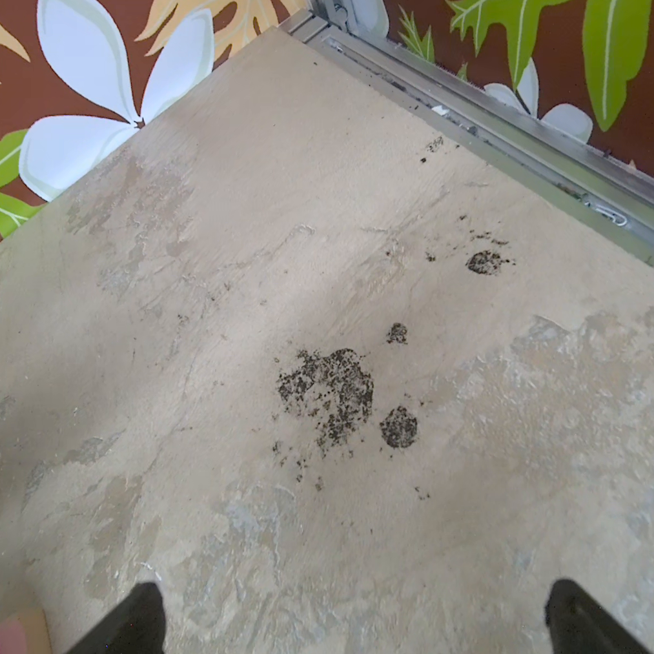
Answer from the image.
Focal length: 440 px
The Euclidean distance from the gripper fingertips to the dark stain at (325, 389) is 14.2 centimetres.
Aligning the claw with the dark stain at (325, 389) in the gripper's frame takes 1.2 centimetres to the left and 3.0 centimetres down.
